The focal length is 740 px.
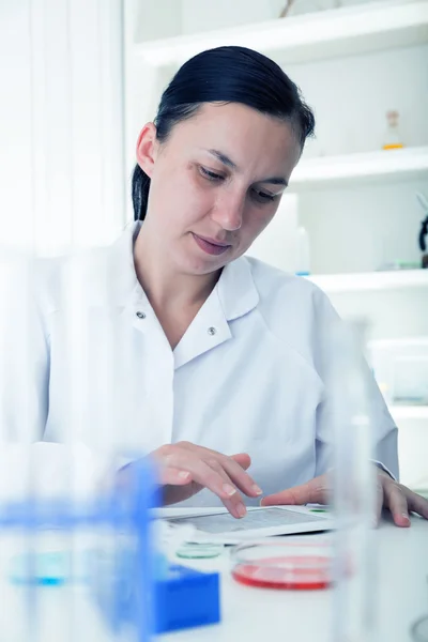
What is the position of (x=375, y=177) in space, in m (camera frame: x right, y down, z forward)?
(0.50, -0.45, 2.30)

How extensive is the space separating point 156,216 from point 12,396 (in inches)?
31.2

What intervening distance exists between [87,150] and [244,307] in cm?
72

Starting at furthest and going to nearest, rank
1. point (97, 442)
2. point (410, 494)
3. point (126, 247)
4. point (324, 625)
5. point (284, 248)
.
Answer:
point (284, 248)
point (126, 247)
point (410, 494)
point (324, 625)
point (97, 442)

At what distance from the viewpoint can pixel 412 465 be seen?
231 centimetres

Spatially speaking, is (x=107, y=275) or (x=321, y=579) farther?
(x=321, y=579)

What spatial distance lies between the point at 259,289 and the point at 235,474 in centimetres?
57

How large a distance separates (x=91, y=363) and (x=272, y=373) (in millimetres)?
883

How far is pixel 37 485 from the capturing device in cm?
29

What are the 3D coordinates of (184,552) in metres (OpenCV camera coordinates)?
(-0.02, 0.18, 0.57)

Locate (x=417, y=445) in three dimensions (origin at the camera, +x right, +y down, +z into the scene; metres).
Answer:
(0.63, 0.39, 2.30)

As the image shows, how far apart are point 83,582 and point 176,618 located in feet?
0.42

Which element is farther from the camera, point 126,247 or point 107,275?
point 126,247

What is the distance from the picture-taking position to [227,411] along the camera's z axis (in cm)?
111

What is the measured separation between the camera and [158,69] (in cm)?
259

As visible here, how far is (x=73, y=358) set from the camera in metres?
0.30

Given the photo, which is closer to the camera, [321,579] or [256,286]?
[321,579]

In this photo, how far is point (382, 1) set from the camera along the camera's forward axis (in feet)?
7.18

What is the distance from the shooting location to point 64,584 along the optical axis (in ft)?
0.95

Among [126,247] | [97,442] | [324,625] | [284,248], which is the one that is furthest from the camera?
[284,248]

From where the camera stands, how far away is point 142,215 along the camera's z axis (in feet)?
4.23

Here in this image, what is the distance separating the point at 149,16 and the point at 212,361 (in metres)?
1.81

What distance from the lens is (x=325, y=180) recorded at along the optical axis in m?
2.35
